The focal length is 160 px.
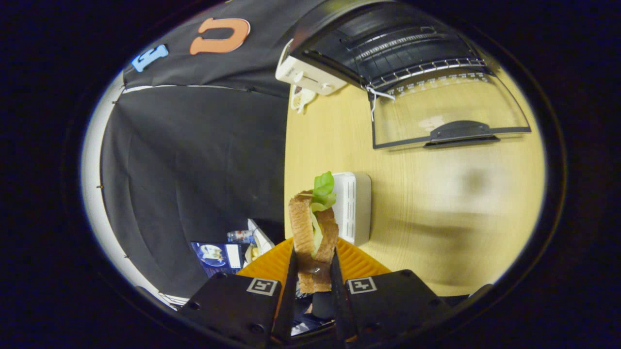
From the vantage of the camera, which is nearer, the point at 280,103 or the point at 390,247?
the point at 390,247

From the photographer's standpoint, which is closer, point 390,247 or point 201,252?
point 390,247

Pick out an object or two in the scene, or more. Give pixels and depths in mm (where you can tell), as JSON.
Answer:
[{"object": "toaster oven", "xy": [388, 53]}, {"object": "orange ridged plate", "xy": [271, 266], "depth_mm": 84}, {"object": "white box", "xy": [354, 206]}, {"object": "sandwich", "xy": [313, 232]}]

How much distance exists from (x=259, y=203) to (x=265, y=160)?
1.164 feet

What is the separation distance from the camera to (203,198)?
0.813m

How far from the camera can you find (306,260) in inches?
4.06

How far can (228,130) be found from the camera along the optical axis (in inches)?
30.05

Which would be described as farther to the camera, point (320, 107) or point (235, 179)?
point (235, 179)

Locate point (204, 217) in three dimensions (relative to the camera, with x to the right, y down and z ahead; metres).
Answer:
(-0.764, 0.323, 0.843)

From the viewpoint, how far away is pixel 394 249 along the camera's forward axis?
0.719 feet

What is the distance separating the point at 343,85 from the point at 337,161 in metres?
0.229

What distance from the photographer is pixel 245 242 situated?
0.844 meters

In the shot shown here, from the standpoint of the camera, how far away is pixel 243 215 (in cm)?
100.4

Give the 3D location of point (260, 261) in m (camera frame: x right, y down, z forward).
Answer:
(-0.038, 0.068, 0.088)

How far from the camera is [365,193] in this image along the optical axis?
260mm

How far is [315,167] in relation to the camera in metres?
0.435

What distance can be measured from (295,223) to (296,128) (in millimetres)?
494

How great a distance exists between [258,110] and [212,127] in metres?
0.297
